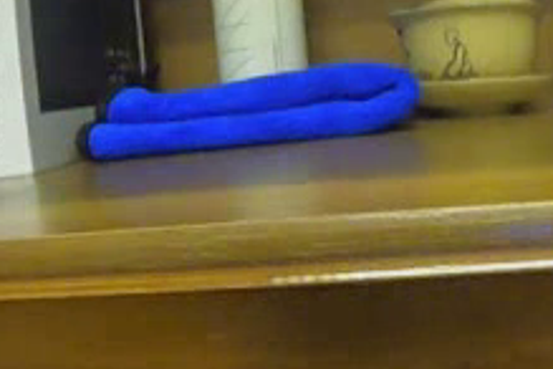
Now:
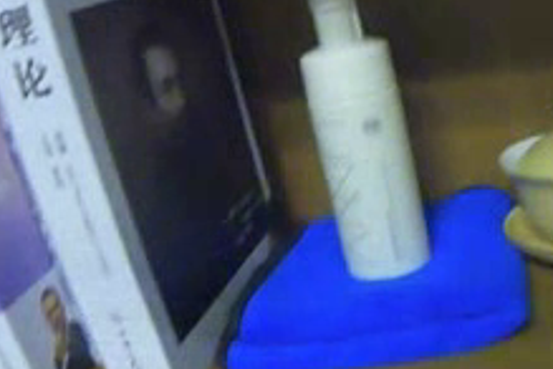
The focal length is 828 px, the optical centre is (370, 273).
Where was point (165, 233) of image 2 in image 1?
[49, 24]
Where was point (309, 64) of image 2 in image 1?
out of view
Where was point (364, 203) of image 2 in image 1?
[250, 28]
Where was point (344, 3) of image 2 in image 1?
out of view
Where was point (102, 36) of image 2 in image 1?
out of view
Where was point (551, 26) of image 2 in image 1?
out of view
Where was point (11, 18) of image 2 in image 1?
out of view
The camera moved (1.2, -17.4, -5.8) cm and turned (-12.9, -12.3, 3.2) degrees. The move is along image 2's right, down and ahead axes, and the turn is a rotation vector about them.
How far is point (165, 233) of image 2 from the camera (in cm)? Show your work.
Same point in image 1: (49, 24)
Lens distortion: too large to triangulate
Estimated depth: about 36.3 cm
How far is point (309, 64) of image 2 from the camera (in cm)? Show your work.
Same point in image 1: out of view, so can't triangulate
Estimated depth: about 37.8 cm
